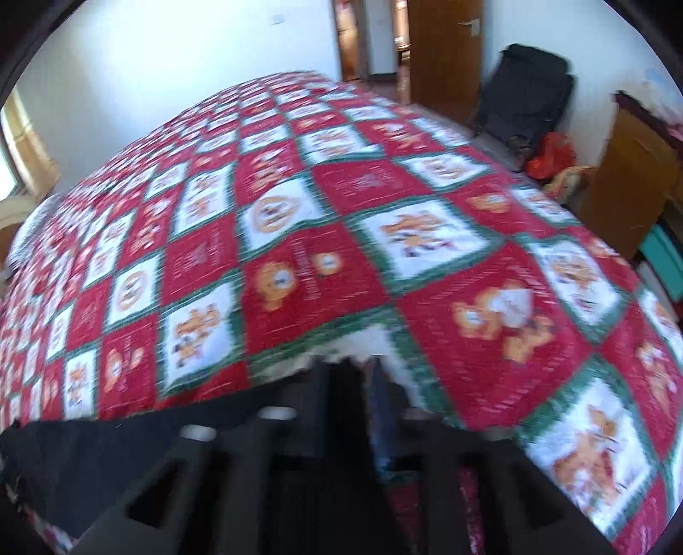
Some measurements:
Query: what is distance between the spot at (412, 116) and the spot at (290, 253)
Measure in centimetres. Just the number.
Result: 40.0
Query: Say the depth of the spot at (431, 366). Measure in centimetres. Just the number.
Result: 12.1
Query: What's the range from the camera to the spot at (515, 351)? Measure in centimetres. Just the number.
Result: 10.7
Query: Compare the spot at (412, 116) with the spot at (290, 253): which one is closer to the camera?
Result: spot at (290, 253)
Query: depth of the spot at (354, 509)
Measure in centimetres. Just the number.
Result: 8.0
